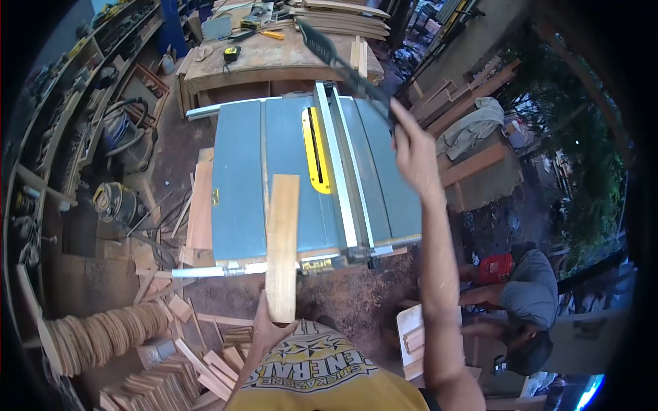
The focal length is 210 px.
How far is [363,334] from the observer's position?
1.323 metres

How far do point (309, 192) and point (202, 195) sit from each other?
495 millimetres

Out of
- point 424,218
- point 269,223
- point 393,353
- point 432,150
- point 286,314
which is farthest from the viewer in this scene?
point 393,353

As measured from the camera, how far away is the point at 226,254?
0.535 meters

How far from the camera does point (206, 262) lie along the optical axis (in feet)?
2.513

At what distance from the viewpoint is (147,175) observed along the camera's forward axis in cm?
135.2

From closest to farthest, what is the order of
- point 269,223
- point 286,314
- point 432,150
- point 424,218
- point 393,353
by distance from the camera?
point 432,150
point 424,218
point 286,314
point 269,223
point 393,353

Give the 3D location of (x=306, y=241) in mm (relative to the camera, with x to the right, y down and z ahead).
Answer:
(-38, 69, 572)

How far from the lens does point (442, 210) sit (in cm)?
30.1

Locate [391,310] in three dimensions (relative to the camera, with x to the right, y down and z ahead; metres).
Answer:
(0.531, 0.706, 1.411)

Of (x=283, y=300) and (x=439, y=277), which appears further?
(x=283, y=300)

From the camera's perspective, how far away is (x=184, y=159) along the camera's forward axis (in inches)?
54.44

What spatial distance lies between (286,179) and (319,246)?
20.6 centimetres

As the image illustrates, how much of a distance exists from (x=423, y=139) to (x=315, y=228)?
0.380m

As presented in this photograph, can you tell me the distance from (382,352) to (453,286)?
1.390 m

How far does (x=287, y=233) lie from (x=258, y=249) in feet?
0.311

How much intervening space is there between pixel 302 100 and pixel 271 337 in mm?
768

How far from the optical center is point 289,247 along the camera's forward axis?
1.748 feet

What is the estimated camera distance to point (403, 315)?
0.984 metres

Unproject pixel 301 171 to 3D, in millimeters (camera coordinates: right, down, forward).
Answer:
(-57, -133, 621)

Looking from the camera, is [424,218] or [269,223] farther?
[269,223]

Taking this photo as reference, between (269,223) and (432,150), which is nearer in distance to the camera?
(432,150)

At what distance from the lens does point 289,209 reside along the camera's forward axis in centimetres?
56.1
